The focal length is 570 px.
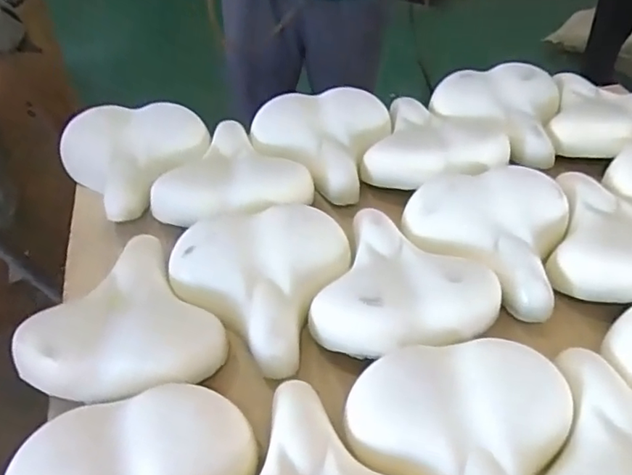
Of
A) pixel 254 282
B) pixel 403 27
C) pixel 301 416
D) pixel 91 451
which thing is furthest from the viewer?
pixel 403 27

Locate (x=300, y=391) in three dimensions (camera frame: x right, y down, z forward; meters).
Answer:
(-0.017, 0.173, 0.638)

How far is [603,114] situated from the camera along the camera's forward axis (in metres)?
0.969

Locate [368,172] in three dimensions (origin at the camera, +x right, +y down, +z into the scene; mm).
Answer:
(85, -106, 927)

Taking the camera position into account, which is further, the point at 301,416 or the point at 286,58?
the point at 286,58

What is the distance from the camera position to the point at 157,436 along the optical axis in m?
0.563

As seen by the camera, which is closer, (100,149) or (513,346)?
(513,346)

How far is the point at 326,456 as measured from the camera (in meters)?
0.581

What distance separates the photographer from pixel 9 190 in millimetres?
1448

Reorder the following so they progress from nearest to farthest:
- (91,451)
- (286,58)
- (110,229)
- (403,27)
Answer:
(91,451)
(110,229)
(286,58)
(403,27)

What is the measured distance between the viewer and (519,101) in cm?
103.6

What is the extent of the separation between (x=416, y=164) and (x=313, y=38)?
581 millimetres

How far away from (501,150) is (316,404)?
20.86 inches

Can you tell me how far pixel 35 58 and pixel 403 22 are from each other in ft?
3.281

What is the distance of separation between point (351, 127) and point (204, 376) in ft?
1.748

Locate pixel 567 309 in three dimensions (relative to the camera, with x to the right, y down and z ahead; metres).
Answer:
(0.334, 0.095, 0.760)

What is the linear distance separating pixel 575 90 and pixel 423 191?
44.2 cm

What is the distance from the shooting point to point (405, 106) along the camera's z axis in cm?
102.0

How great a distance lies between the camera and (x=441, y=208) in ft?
2.658

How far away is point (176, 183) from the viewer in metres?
0.877

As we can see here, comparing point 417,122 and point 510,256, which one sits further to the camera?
point 417,122

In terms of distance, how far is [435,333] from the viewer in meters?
0.678

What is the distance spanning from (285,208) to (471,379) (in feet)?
1.100
